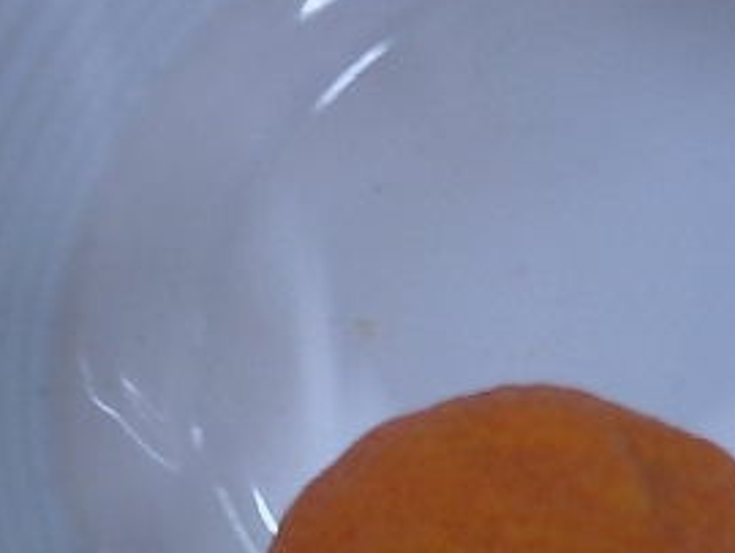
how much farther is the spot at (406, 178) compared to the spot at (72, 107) 2.9 centimetres
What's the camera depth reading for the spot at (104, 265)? 17.2 centimetres
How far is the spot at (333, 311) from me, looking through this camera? 19.2 centimetres
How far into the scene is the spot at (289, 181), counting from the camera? 18.0 centimetres
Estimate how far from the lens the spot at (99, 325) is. 17.6 centimetres
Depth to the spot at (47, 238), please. 16.4 centimetres
